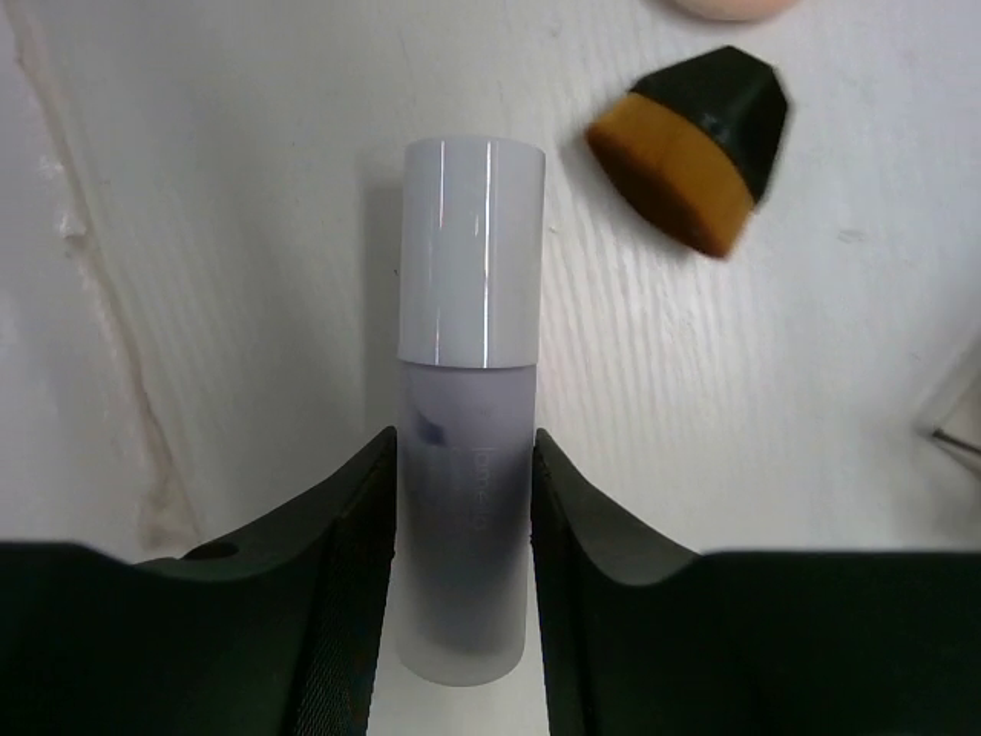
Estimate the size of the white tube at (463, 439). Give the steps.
Actual span: about 11.7 cm
Endpoints: (455, 684), (475, 137)
Apparent span = sqrt((475 - 455)^2 + (684 - 137)^2) = 547 px
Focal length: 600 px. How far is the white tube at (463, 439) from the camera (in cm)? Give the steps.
Depth = focal length * actual span / apparent span = 600 * 11.7 / 547 = 12.8 cm
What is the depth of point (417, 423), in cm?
12.8
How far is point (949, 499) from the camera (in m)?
0.183
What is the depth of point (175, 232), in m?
0.154
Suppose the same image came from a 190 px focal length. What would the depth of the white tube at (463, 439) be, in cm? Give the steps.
Depth = focal length * actual span / apparent span = 190 * 11.7 / 547 = 4.1 cm
